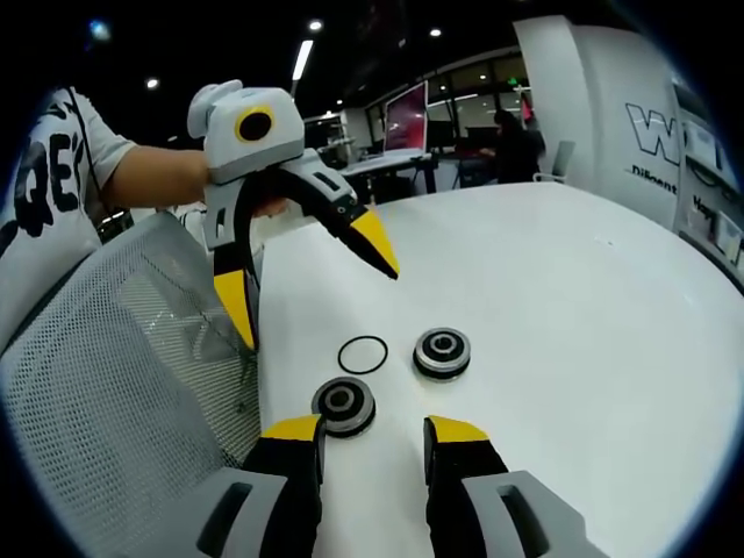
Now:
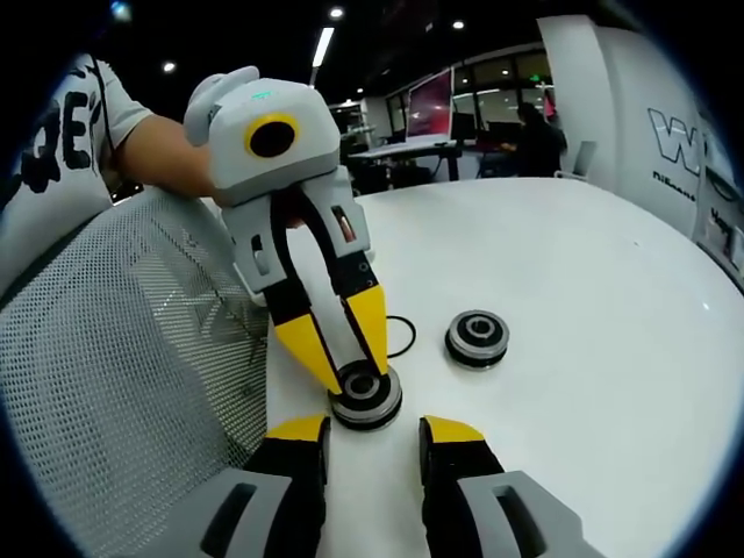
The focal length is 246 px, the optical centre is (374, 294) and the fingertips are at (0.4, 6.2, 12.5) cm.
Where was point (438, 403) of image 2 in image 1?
[409, 412]
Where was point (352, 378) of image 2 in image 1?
[331, 393]
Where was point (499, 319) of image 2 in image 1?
[461, 334]
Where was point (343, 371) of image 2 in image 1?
[323, 387]
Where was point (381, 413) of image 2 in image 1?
[357, 423]
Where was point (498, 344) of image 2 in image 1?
[459, 358]
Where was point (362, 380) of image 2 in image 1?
[339, 395]
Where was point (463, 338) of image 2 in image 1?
[427, 355]
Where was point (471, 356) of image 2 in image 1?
[435, 370]
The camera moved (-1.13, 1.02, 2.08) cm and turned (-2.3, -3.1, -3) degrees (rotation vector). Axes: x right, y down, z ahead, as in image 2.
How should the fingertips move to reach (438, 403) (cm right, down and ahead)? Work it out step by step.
In image 1: (409, 412)
Lens distortion: too large to triangulate
Depth by eye ≈ 13.3 cm
Right of the camera ≈ 3.8 cm
Down from the camera ≈ 6.5 cm
From the fingertips = (right, down, depth) − fingertips = (3.8, 6.5, 13.3) − (0.4, 6.2, 12.5) = (3.4, 0.3, 0.8) cm
Between the fingers? maybe
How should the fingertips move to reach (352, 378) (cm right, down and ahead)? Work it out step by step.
In image 1: (331, 393)
Lens distortion: too large to triangulate
Depth by eye ≈ 13.5 cm
Right of the camera ≈ -1.3 cm
Down from the camera ≈ 4.8 cm
From the fingertips = (right, down, depth) − fingertips = (-1.3, 4.8, 13.5) − (0.4, 6.2, 12.5) = (-1.7, -1.4, 1.0) cm
Between the fingers? maybe
